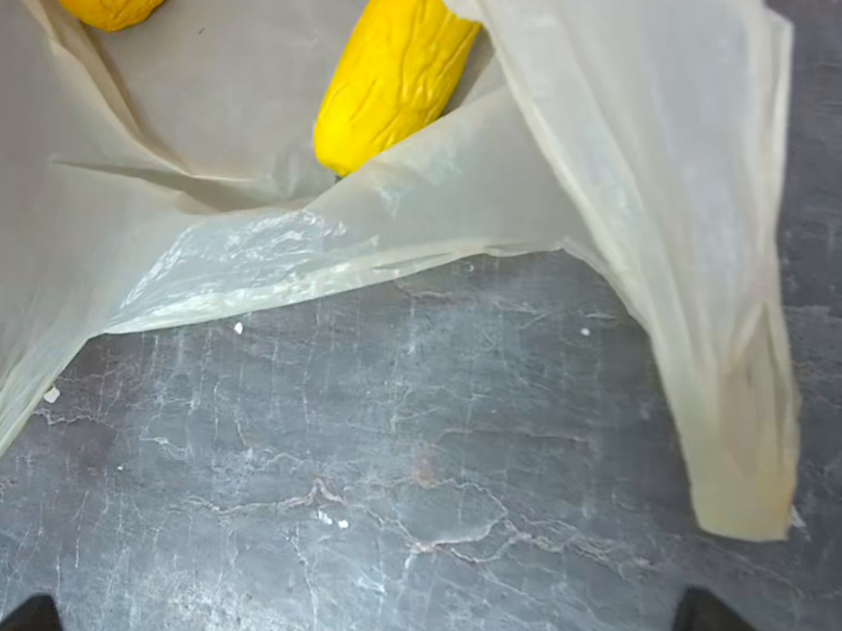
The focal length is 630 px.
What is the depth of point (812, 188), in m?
0.253
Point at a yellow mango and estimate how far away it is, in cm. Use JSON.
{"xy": [398, 74], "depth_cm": 26.1}
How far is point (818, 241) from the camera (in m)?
0.248
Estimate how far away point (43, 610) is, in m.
0.090
